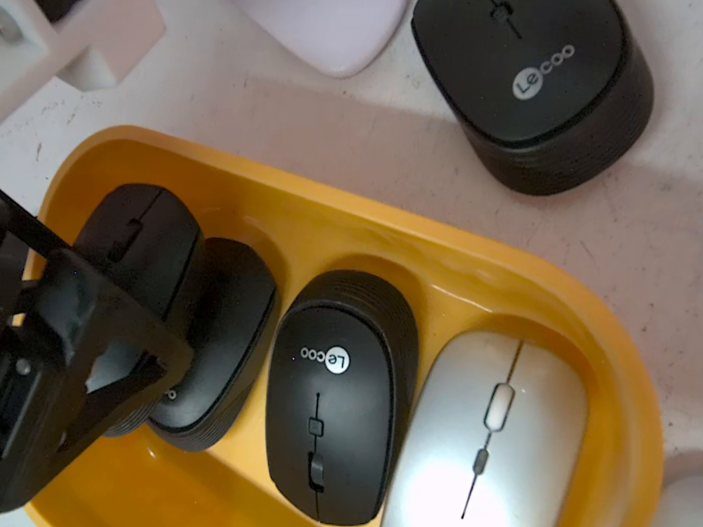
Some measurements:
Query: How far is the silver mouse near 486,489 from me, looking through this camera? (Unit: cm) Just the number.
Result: 17.2
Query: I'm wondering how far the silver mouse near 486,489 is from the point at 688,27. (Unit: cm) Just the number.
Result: 16.7
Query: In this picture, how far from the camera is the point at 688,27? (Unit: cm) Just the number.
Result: 18.8
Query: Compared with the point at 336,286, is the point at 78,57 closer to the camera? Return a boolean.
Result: True
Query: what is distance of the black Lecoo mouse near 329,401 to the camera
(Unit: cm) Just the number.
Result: 19.6
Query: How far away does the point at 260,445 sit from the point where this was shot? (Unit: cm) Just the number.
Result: 23.8
